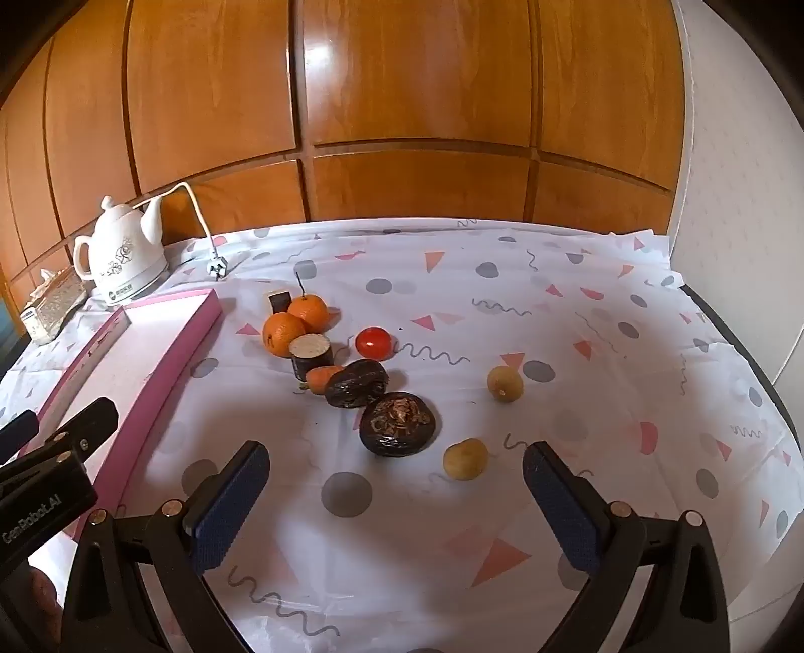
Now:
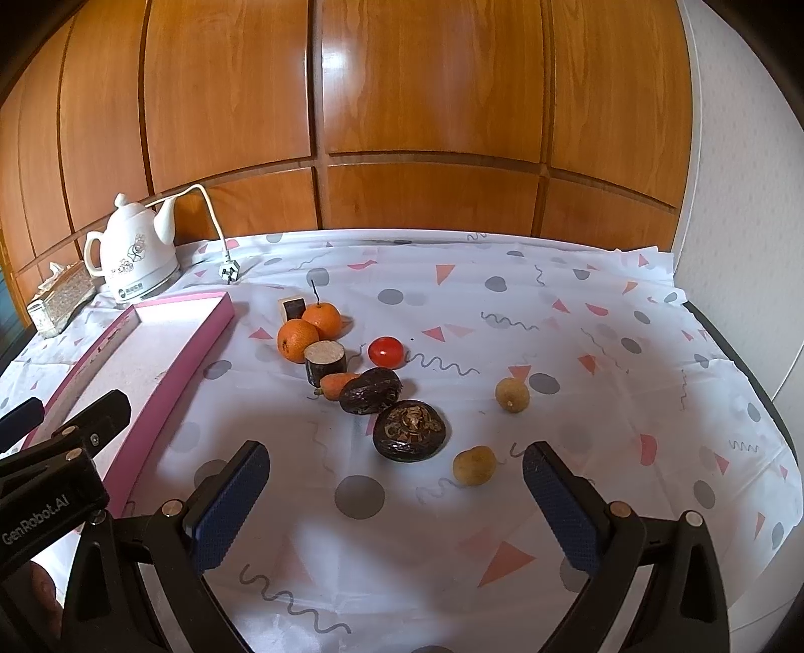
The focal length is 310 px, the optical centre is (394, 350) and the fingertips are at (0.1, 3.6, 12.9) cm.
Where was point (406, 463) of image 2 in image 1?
[394, 458]
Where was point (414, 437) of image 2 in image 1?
[401, 431]
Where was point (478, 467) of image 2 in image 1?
[469, 461]
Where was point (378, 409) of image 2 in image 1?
[364, 402]
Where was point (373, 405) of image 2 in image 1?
[359, 398]
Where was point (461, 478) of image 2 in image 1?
[451, 473]
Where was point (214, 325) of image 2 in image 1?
[200, 323]
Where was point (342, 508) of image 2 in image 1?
[329, 506]
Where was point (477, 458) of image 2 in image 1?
[467, 452]
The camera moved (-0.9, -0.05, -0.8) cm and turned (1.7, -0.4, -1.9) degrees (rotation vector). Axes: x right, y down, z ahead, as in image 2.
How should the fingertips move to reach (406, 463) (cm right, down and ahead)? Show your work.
In image 1: (394, 458)
Lens distortion: small
Without the rotation = (394, 458) rotated by (-1.7, 0.4, 1.9) degrees = (392, 468)
Shift in x = 392 - 406 = -14 px
Pixels from centre = 392 - 394 = -2 px
Depth = (focal length · move right - pixels from centre · move ahead) / shift = (310 · (-0.9) - (-2) · (-0.8)) / (-14) = (-279 - 1.6) / (-14) = -280.6 / (-14) = 20.0 cm
Right of the camera ≈ 0.8 cm
Down from the camera ≈ 7.7 cm
From the fingertips = (right, down, depth) - fingertips = (0.8, 7.7, 20.0) - (0.1, 3.6, 12.9) = (0.7, 4.1, 7.1) cm
If I closed now, would that point be between the fingertips? no
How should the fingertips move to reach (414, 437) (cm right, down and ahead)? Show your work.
In image 1: (401, 431)
Lens distortion: small
Without the rotation = (401, 431) rotated by (-1.7, 0.4, 1.9) degrees = (400, 441)
Shift in x = 400 - 414 = -14 px
Pixels from centre = 400 - 394 = 6 px
Depth = (focal length · move right - pixels from centre · move ahead) / shift = (310 · (-0.9) - 6 · (-0.8)) / (-14) = (-279 - (-4.8)) / (-14) = -274.2 / (-14) = 19.6 cm
Right of the camera ≈ 1.3 cm
Down from the camera ≈ 5.7 cm
From the fingertips = (right, down, depth) - fingertips = (1.3, 5.7, 19.6) - (0.1, 3.6, 12.9) = (1.2, 2.1, 6.7) cm
If I closed now, would that point be between the fingertips? no
